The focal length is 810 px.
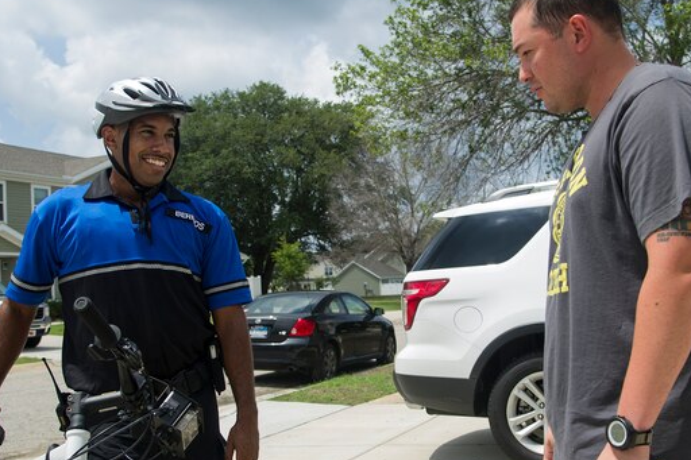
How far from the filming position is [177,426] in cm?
212

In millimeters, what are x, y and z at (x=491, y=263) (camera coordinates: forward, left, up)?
(5698, -1027, -238)

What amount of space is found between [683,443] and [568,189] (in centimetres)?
65

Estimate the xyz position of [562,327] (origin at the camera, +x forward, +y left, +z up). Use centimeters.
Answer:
(196, -52, -24)

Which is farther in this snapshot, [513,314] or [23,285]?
[513,314]

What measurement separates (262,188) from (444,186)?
3296 centimetres

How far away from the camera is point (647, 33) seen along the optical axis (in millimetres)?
15054

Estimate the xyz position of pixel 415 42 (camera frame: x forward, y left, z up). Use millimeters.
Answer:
(16193, -1371, 3687)

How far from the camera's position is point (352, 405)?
9531 millimetres

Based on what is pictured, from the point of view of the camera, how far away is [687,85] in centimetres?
180

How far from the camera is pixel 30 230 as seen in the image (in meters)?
2.73

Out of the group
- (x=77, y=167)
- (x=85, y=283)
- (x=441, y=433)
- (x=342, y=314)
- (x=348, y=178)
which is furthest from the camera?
(x=348, y=178)

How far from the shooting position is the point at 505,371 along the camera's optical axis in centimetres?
546

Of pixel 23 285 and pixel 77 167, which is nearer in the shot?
pixel 23 285

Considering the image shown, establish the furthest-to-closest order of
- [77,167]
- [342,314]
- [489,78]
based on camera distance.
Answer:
1. [77,167]
2. [489,78]
3. [342,314]

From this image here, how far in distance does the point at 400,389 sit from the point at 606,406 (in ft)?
13.8

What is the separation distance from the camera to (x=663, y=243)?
5.43ft

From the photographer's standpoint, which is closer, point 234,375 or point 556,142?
point 234,375

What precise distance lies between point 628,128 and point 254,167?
156 ft

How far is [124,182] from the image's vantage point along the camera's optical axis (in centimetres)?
278

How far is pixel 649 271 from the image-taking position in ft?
5.51

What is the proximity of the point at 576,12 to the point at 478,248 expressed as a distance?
153 inches

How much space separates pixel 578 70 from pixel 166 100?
4.36 ft
